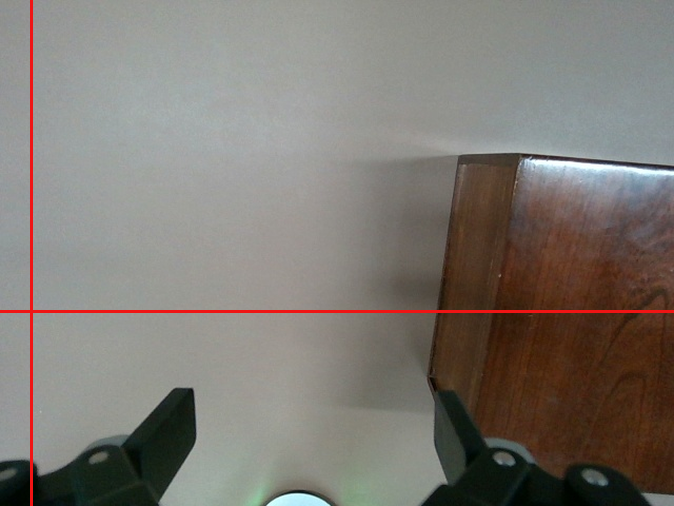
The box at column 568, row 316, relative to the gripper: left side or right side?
right

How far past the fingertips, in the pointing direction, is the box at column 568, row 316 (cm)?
23.1

